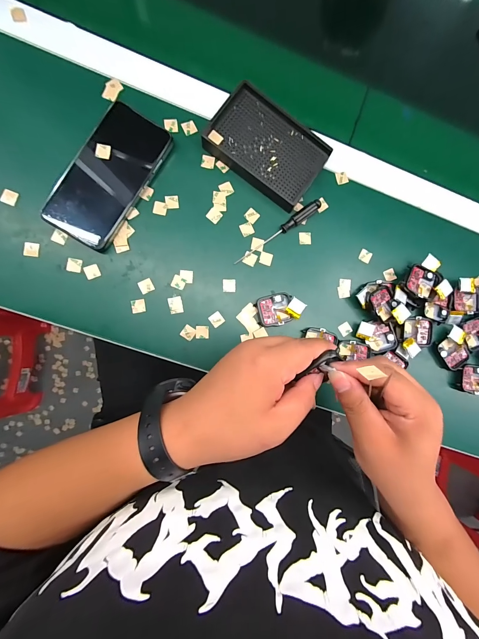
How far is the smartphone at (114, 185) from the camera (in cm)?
32.4
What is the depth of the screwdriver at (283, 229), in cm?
35.1
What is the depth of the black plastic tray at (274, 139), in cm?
34.9
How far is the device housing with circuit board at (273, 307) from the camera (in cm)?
35.0
